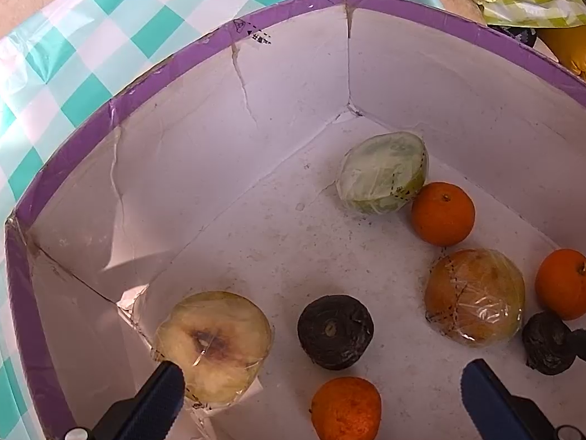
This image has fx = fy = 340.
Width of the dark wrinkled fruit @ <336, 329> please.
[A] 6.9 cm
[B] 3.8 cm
[B]
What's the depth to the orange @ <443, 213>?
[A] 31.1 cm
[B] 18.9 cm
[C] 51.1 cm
[B]
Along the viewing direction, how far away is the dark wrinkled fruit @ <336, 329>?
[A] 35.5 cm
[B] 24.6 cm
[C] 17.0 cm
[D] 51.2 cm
[C]
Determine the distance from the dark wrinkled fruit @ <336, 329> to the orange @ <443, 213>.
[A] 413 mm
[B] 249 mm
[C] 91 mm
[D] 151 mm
[C]
